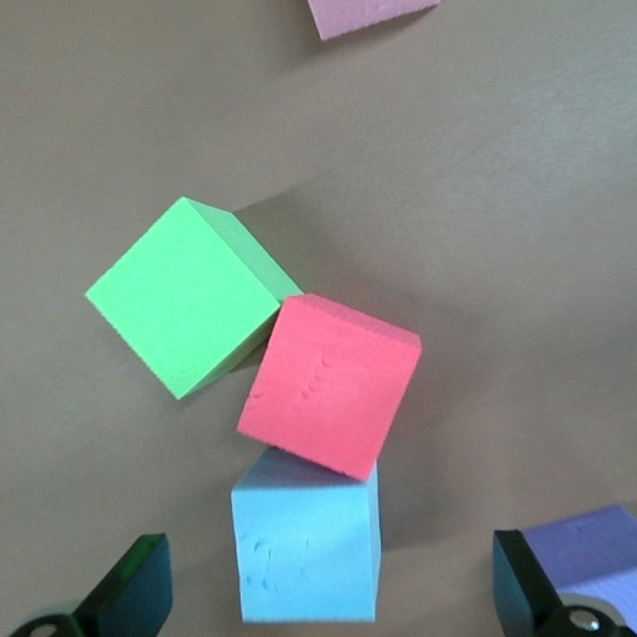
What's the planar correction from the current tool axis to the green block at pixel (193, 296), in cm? The in-plane displacement from the gripper axis to the green block at pixel (193, 296) amounts to 6.1 centimeters left and 7.1 centimeters up.
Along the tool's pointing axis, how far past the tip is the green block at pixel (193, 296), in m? Close to 0.071 meters.
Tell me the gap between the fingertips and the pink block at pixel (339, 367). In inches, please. Around 3.1 inches, I'd say.
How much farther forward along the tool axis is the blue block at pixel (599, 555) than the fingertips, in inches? 3.0 inches ahead.
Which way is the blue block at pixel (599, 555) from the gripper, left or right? Going by the photo, right.
